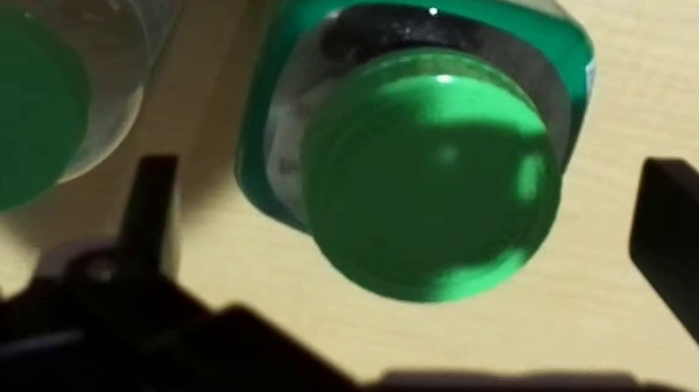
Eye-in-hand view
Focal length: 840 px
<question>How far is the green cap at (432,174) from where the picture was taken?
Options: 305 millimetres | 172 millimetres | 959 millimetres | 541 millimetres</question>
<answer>172 millimetres</answer>
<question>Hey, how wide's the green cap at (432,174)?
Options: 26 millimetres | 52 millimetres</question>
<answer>52 millimetres</answer>
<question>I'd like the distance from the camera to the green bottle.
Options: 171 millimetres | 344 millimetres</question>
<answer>171 millimetres</answer>
